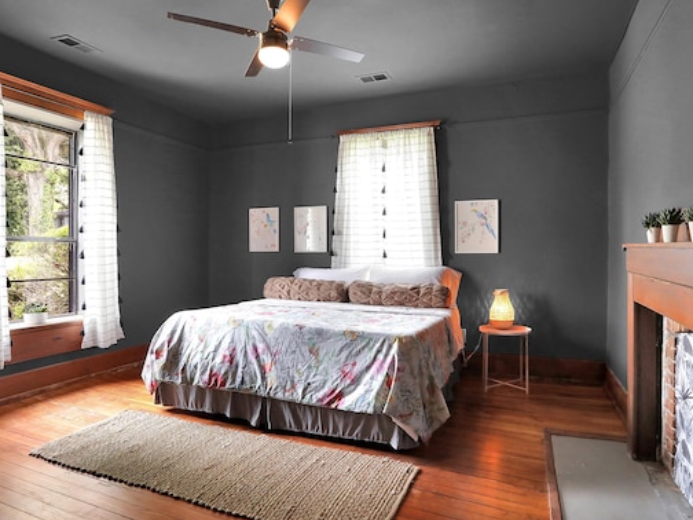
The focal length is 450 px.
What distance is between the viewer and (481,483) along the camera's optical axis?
2.27 meters

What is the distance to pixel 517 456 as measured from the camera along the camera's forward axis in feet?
8.43

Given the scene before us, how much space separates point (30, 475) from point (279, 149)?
3876 millimetres

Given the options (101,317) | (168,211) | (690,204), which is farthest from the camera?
(168,211)

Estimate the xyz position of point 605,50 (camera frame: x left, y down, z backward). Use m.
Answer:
(-2.05, -1.66, -3.57)

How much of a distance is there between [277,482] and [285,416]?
67cm

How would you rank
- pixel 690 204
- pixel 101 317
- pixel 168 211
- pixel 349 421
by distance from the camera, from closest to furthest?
pixel 690 204
pixel 349 421
pixel 101 317
pixel 168 211

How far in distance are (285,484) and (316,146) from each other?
12.1ft

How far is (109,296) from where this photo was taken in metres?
4.19

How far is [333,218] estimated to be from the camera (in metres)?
4.98

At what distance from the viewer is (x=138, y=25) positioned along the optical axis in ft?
10.6

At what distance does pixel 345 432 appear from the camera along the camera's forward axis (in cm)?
277

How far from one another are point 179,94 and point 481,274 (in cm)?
355

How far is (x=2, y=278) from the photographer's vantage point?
3360 millimetres

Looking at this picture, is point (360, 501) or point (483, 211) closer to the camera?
point (360, 501)

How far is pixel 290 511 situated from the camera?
202 centimetres

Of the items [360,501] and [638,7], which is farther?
[638,7]

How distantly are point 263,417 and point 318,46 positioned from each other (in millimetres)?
2417

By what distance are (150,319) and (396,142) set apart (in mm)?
3183

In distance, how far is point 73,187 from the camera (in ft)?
13.8

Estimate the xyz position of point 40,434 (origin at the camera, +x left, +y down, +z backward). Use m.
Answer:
(1.94, 1.10, -2.90)

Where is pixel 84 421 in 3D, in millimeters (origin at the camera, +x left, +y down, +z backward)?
(1788, 1102, -3117)
